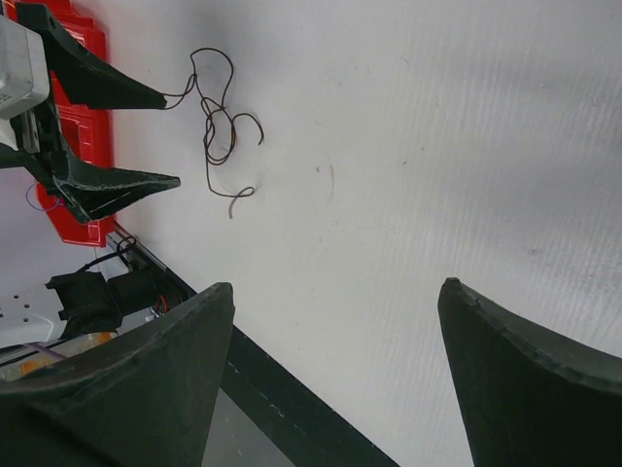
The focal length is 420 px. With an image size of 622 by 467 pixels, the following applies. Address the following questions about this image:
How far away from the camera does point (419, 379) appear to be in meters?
0.318

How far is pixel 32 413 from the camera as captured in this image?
5.4cm

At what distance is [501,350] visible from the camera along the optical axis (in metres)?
0.089

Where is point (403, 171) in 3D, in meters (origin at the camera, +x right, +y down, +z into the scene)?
(0.062, -0.043, 0.280)

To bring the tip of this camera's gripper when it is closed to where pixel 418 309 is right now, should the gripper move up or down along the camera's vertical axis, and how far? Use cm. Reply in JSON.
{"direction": "down", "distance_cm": 3.9}

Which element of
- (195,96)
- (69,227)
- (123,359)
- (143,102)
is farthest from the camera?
(69,227)

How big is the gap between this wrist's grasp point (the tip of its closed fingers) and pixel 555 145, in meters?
0.146

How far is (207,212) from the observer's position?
49.8cm

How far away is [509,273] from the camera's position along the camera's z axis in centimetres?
24.2

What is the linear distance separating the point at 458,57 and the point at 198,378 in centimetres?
21.7

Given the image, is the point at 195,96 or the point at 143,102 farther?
the point at 195,96

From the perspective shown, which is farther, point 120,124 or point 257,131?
point 120,124

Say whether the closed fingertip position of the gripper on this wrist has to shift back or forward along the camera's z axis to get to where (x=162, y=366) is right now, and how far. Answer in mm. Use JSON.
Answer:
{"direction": "back", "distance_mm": 59}

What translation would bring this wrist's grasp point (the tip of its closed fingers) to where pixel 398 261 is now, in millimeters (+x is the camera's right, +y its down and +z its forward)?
(57, 3, 153)

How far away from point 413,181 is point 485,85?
0.248 ft

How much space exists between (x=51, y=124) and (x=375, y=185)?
0.762 feet

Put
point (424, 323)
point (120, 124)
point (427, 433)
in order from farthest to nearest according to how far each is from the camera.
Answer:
point (120, 124) → point (427, 433) → point (424, 323)

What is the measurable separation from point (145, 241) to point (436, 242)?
1.748 ft

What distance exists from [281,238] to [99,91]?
19.6cm

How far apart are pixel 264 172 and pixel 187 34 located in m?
0.170

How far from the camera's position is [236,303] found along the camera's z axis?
50.5 cm

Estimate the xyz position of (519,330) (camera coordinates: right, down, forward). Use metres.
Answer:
(0.046, 0.021, 0.090)

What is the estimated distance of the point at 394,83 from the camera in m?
0.269

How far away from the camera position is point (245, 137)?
0.405 meters

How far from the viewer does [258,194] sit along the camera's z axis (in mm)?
413

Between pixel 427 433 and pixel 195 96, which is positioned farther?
pixel 195 96

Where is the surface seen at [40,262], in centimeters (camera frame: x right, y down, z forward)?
(-55.8, 5.8, 88.4)
